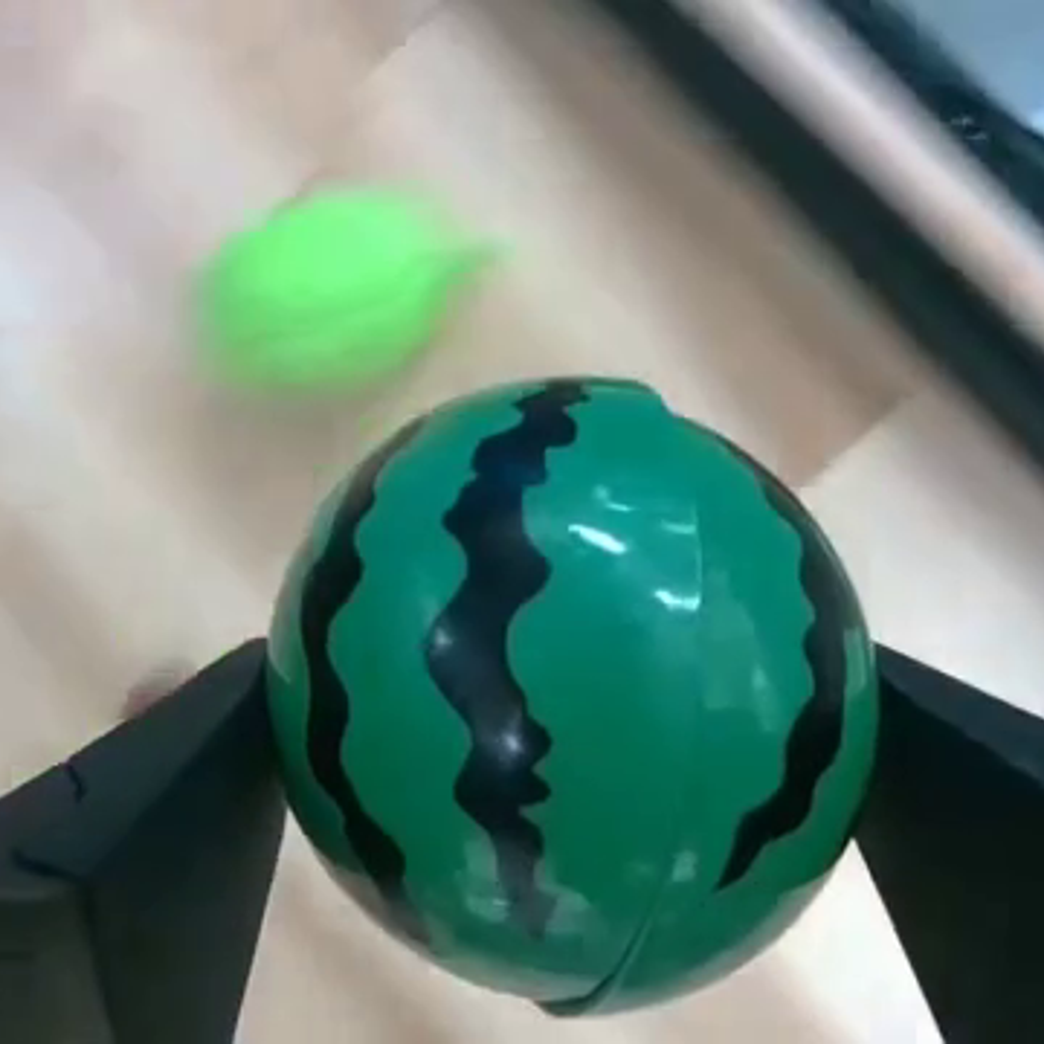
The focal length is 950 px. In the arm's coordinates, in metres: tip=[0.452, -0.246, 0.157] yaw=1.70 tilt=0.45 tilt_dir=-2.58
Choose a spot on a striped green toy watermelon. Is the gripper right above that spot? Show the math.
Striped green toy watermelon: pixel (569, 697)
Going straight down, the gripper lands at: (586, 680)
Gap right in the image ≈ 0.002 m
Gap up in the image ≈ 0.004 m
Image right, in the arm's axes = (cos(yaw), sin(yaw)) = (cos(1.70), sin(1.70)) = (-0.129, 0.992)
Image up, in the arm's axes = (-sin(yaw), cos(yaw)) = (-0.992, -0.129)
Move = gap right × image right + gap up × image up = 0.002 × (-0.129, 0.992) + 0.004 × (-0.992, -0.129) = (-0.004, 0.001) m
Target = tip + move = (0.452, -0.246) + (-0.004, 0.001) = (0.448, -0.245) m
Distance to move = √((-0.004)² + 0.001²) = 0.004 m
Lined up (within 0.02 m)? 0.004 < 0.02, so yes
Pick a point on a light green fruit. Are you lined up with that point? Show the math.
Light green fruit: pixel (332, 285)
Going straight down, the gripper lands at: (586, 680)
Gap right in the image ≈ -0.072 m
Gap up in the image ≈ 0.081 m
Image right, in the arm's axes = (cos(yaw), sin(yaw)) = (cos(1.70), sin(1.70)) = (-0.129, 0.992)
Image up, in the arm's axes = (-sin(yaw), cos(yaw)) = (-0.992, -0.129)
Move = gap right × image right + gap up × image up = -0.072 × (-0.129, 0.992) + 0.081 × (-0.992, -0.129) = (-0.071, -0.082) m
Target = tip + move = (0.452, -0.246) + (-0.071, -0.082) = (0.381, -0.328) m
Distance to move = √((-0.071)² + (-0.082)²) = 0.108 m
Lined up (within 0.02 m)? 0.108 ≥ 0.02, so no
